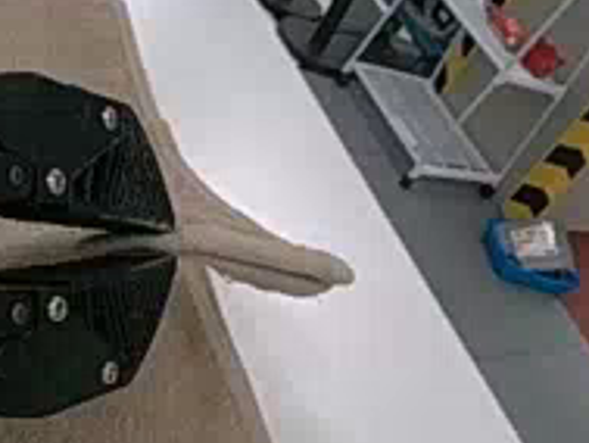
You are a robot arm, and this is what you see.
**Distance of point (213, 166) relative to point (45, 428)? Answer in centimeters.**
21.5 centimeters.

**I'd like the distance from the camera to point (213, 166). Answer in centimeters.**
44.8 centimeters.

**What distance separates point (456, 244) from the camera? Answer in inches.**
81.3 inches.

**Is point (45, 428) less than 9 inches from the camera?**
No.

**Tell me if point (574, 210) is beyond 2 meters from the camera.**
Yes.

